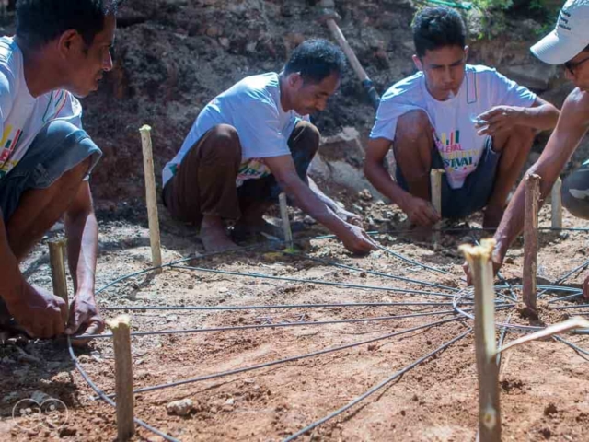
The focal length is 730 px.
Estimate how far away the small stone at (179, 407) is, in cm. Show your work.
Edge pixels: (166, 411), (195, 404)
True span ≈ 8.4 cm
Apparent span = √((195 − 166)² + (411 − 404)²) = 30 px
Distance from the camera = focal length × true span ÷ apparent span = 730 × 8.4 ÷ 30 = 204.4 cm
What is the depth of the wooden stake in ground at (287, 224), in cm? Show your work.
Edge pixels: (281, 193), (289, 249)
True span ≈ 32.0 cm
Apparent span = √((289 − 281)² + (249 − 193)²) = 57 px
Distance from the camera = focal length × true span ÷ apparent span = 730 × 32.0 ÷ 57 = 409.8 cm
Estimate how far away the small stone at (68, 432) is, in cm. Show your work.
Edge pixels: (58, 432), (77, 430)
True span ≈ 5.2 cm
Apparent span = √((77 − 58)² + (432 − 430)²) = 19 px
Distance from the camera = focal length × true span ÷ apparent span = 730 × 5.2 ÷ 19 = 199.8 cm
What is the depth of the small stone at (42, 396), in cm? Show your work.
Edge pixels: (30, 398), (53, 397)
True span ≈ 7.0 cm
Apparent span = √((53 − 30)² + (398 − 397)²) = 23 px
Distance from the camera = focal length × true span ÷ apparent span = 730 × 7.0 ÷ 23 = 222.2 cm
